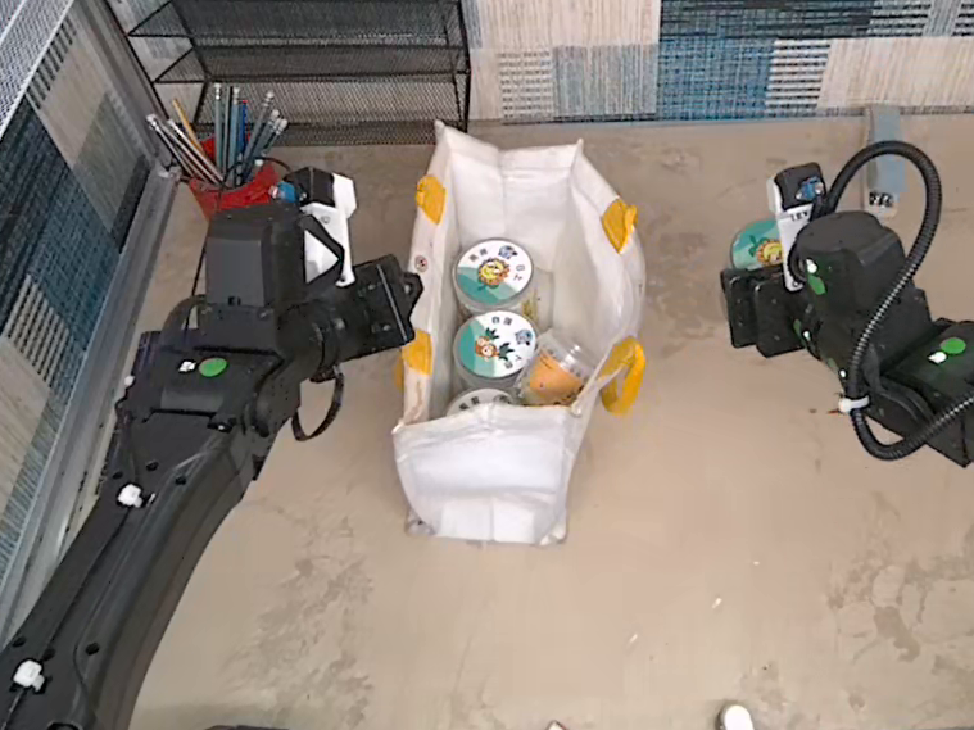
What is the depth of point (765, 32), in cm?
117.1
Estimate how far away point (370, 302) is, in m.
0.717
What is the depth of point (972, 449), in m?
0.591
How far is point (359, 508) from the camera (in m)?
0.924
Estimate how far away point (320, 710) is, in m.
0.813
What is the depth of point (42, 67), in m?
0.828
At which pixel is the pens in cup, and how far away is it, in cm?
(240, 145), 106.6 cm
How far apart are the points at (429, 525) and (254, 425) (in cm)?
36.3
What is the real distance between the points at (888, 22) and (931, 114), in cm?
16.4
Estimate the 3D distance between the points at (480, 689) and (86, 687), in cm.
45.5
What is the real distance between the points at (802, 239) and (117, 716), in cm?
47.4
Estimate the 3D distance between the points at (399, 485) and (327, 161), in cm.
52.5
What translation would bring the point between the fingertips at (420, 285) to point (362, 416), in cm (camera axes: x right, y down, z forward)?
-2.7, 9.2, -9.0
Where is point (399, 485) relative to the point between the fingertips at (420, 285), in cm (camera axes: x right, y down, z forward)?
-1.5, 16.5, -1.3
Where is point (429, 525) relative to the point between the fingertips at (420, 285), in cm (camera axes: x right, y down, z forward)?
-0.4, 22.3, 7.0
